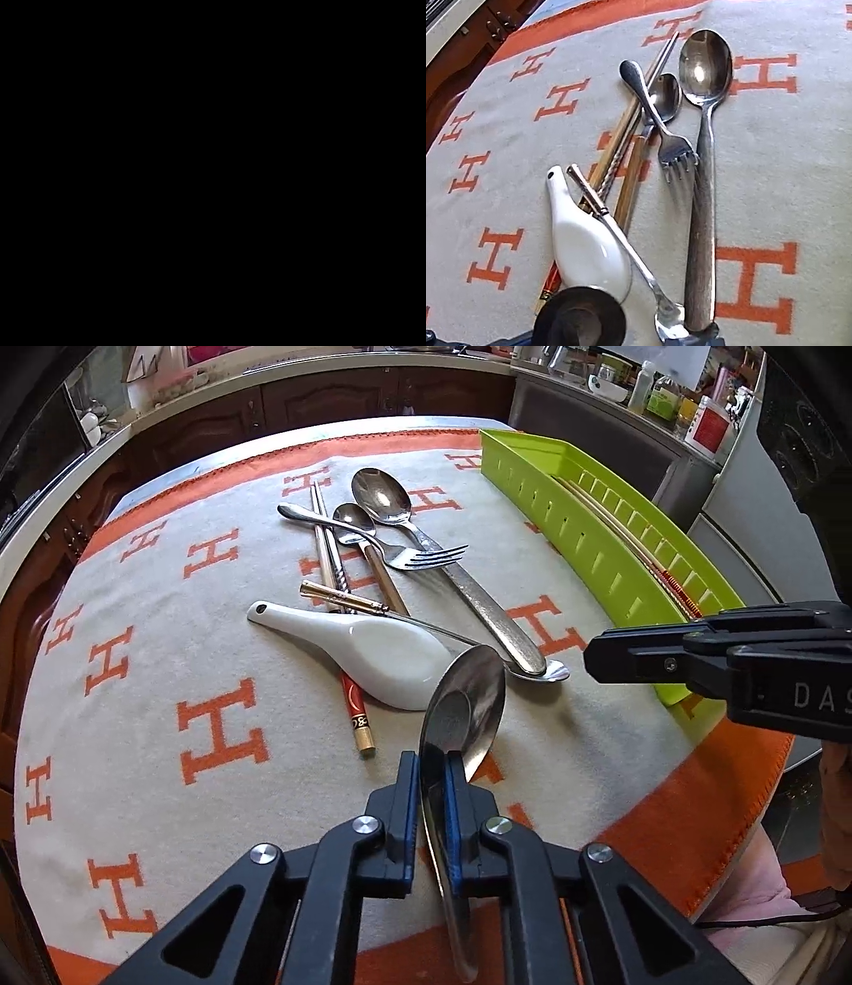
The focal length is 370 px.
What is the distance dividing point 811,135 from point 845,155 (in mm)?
24

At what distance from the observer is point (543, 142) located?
288mm

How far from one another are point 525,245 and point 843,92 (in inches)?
8.82

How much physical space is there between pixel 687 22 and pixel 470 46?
1.383 feet

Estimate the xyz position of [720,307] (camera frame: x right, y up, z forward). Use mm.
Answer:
(36, -59, 151)

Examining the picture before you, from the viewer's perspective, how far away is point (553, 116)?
1.004 feet

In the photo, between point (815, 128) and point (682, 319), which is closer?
point (682, 319)

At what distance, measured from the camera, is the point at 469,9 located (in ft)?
1.734

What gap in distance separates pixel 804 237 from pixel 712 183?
0.058 m

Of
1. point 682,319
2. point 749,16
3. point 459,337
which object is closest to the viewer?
point 682,319

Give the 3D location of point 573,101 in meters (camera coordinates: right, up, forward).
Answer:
(-0.056, 0.063, 0.305)

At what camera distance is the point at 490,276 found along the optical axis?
0.747 feet

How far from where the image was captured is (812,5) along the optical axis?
267 mm

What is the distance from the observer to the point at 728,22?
0.288 m

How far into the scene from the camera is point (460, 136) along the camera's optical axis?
37.9 cm

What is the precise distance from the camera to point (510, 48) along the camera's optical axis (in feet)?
1.567

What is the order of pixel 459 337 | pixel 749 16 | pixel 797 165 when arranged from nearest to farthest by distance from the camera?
pixel 797 165
pixel 459 337
pixel 749 16

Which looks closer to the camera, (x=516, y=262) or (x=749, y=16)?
(x=516, y=262)

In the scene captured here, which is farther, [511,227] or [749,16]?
[749,16]

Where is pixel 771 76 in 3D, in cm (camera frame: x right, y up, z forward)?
(8.5, 6.8, 22.8)

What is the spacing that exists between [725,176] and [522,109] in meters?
0.227

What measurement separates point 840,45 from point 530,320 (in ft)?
0.900

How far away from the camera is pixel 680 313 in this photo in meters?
0.156
